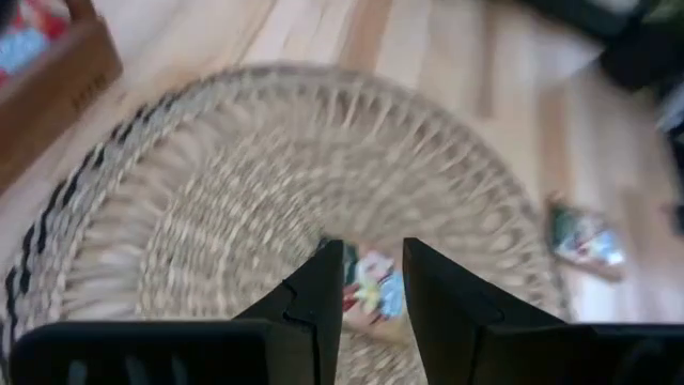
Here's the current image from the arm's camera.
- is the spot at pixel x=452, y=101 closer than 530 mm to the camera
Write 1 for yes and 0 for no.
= 1
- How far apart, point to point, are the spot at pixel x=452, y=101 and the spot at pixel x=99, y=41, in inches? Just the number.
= 11.7
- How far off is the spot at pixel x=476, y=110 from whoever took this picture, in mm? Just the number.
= 350
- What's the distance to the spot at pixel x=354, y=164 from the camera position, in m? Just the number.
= 0.279
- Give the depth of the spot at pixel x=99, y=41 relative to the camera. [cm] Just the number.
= 23.2
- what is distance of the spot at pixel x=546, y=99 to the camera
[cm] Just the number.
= 38.7
